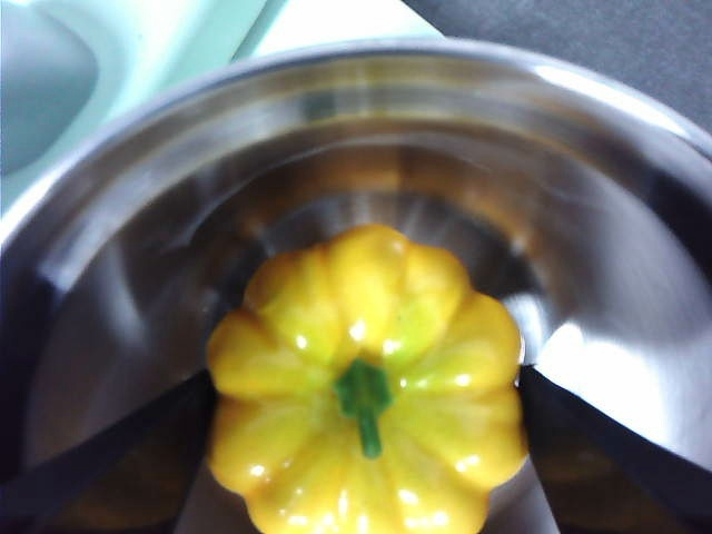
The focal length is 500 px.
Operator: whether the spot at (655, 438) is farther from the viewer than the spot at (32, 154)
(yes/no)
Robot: yes
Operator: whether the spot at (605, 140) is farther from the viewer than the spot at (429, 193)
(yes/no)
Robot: no
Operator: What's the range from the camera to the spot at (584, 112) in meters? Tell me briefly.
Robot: Its depth is about 0.119 metres.
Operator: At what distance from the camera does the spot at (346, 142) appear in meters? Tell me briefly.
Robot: The spot at (346, 142) sits about 0.133 metres away.
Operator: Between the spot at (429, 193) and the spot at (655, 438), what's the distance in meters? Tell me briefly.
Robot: I'd say 0.095 metres.
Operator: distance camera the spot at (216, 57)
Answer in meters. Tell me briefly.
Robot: I'd say 0.138 metres.
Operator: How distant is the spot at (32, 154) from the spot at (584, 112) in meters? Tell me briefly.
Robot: It comes to 0.130 metres.
